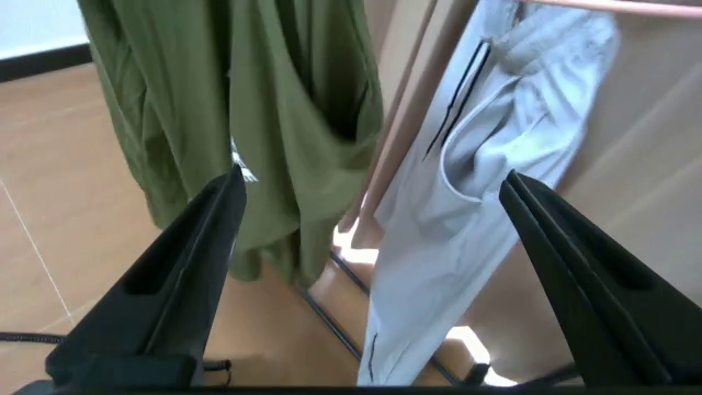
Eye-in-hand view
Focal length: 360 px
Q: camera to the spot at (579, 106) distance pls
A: That's 0.273 m.
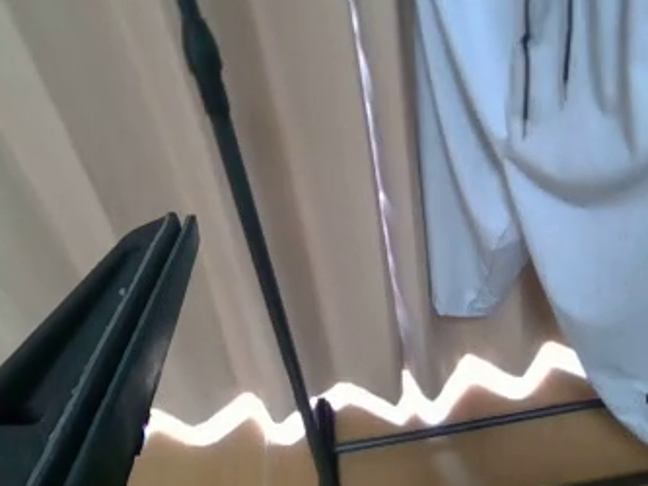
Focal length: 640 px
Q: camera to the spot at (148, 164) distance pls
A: That's 0.868 m.
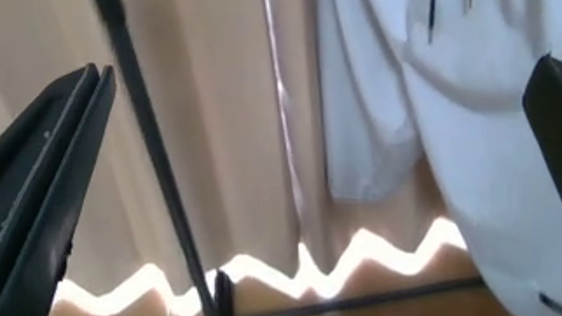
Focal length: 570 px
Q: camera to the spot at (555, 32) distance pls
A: That's 0.476 m.
